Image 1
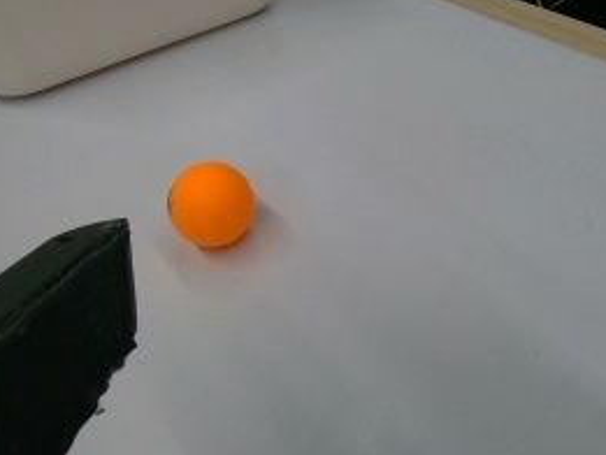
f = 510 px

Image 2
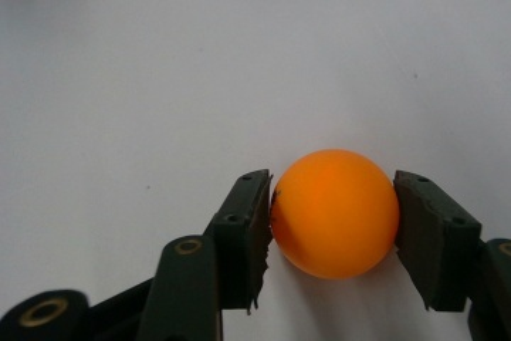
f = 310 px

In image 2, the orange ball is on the right.
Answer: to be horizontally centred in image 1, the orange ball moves right.
